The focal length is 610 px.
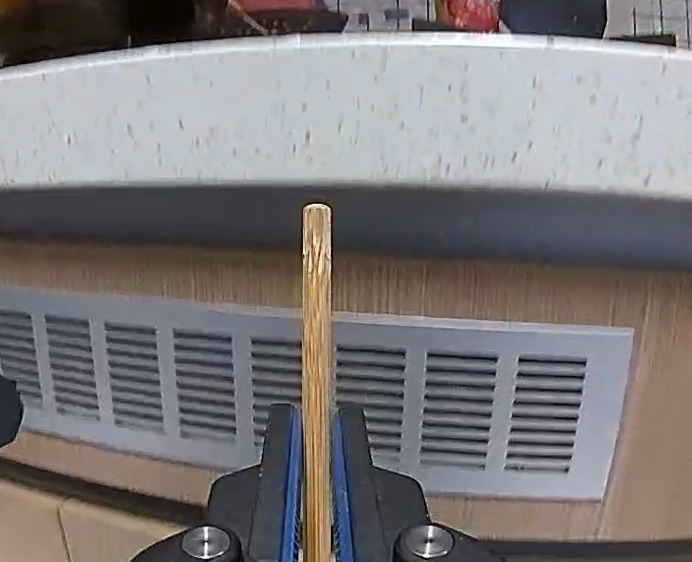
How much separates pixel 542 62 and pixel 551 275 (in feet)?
0.268

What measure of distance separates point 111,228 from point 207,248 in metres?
0.048

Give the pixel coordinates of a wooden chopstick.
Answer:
(315,384)

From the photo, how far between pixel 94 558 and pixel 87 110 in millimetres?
250

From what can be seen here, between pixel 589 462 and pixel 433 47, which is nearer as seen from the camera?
pixel 433 47

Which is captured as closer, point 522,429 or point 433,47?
point 433,47

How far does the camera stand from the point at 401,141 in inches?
7.95

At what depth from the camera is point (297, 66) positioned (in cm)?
20.3

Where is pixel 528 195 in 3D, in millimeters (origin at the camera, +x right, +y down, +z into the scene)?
(68, -32, 219)

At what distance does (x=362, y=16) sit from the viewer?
0.743 meters

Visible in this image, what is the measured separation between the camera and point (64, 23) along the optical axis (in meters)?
0.440

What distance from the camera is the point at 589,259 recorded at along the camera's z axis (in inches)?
8.71

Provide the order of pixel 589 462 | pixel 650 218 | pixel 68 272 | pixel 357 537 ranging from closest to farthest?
pixel 357 537 < pixel 650 218 < pixel 589 462 < pixel 68 272

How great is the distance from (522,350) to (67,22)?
0.441 meters

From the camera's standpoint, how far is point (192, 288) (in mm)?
255

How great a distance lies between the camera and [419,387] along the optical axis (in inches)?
9.58

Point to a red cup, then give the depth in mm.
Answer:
(468, 2), 636 mm

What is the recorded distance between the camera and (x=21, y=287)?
0.899ft

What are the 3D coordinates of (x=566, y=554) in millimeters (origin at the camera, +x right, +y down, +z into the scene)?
(108, 133, 260)
